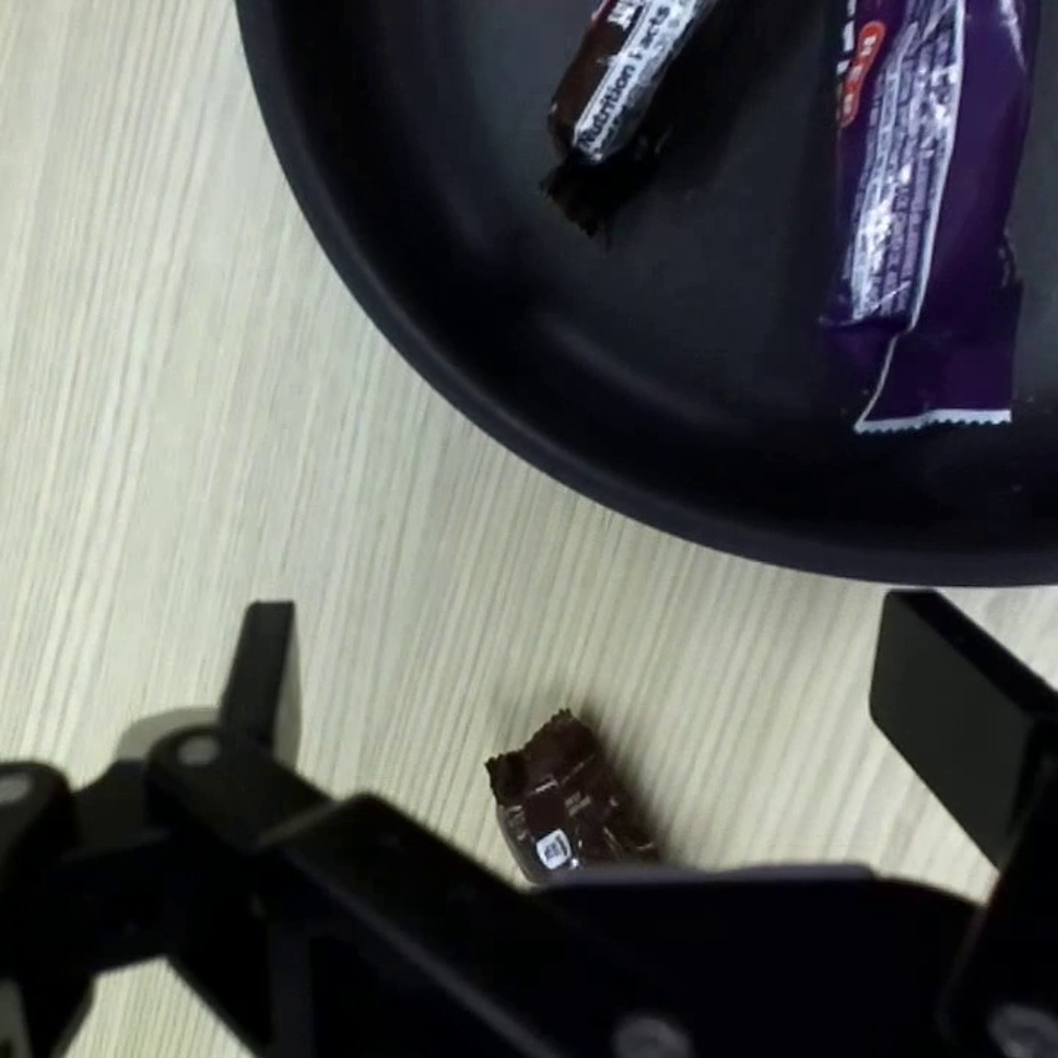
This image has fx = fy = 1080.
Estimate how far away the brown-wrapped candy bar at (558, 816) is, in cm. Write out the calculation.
Actual size ≈ 3.4 cm
Edges: (508, 846), (624, 779)
Apparent size = sqrt((624 - 508)^2 + (846 - 779)^2) = 134 px
Distance = focal length * actual size / apparent size = 1080 * 3.4 / 134 = 27.4 cm
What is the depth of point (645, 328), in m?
0.26
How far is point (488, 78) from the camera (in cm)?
27.0
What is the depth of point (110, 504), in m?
0.32
